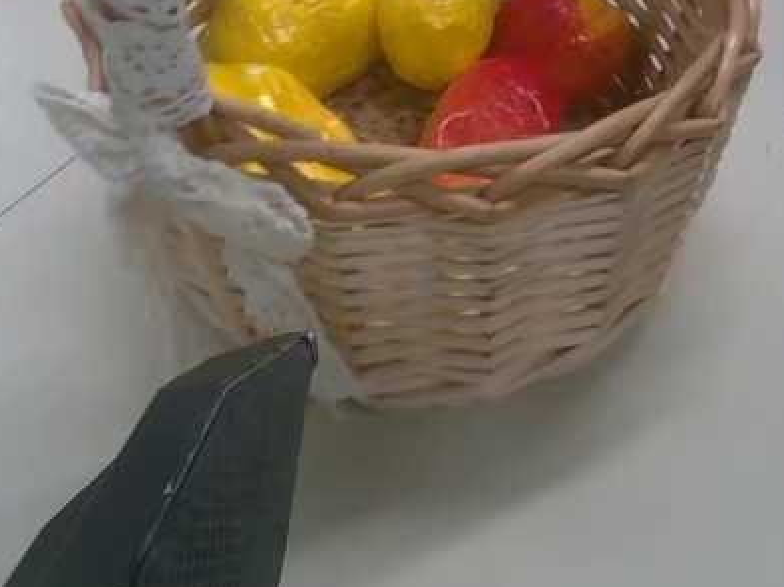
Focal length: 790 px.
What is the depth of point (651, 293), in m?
0.234
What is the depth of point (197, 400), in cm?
7.2
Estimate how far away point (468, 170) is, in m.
0.164
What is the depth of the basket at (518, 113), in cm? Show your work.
Actual size ≈ 14.4 cm
Opposite edges: (120, 113), (735, 113)
Size in pixels = 735 − 120 = 615 px
Depth = focal length × actual size ÷ size in pixels = 790 × 14.4 ÷ 615 = 18.5 cm
